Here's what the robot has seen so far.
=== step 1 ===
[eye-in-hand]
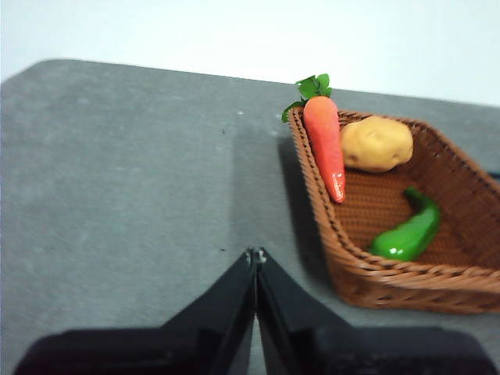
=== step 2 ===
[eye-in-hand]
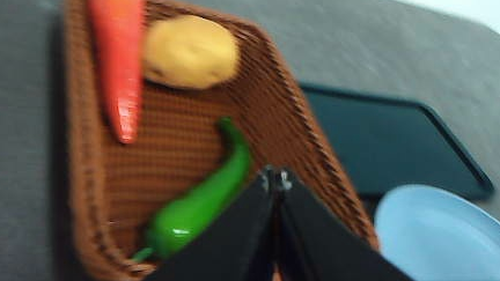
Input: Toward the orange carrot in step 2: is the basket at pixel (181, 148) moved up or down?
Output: Up
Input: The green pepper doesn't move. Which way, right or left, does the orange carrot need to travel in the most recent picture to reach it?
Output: Right
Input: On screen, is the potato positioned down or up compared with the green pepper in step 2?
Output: Up
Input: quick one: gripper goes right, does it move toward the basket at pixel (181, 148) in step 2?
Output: No
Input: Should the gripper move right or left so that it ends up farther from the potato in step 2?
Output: Right
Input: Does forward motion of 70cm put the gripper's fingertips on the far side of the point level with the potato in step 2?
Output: Yes
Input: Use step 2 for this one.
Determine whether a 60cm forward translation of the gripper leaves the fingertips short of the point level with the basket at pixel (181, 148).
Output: No
